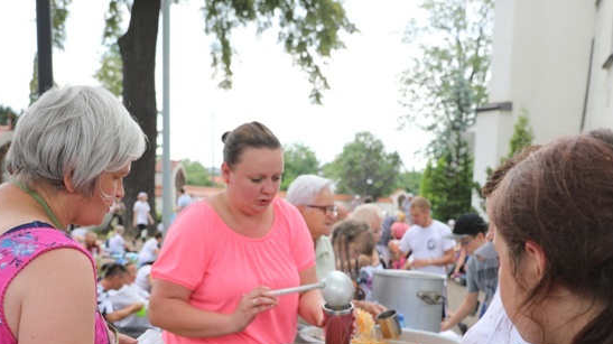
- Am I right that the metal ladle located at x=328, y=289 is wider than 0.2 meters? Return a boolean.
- false
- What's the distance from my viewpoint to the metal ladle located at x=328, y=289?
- 2.49 meters
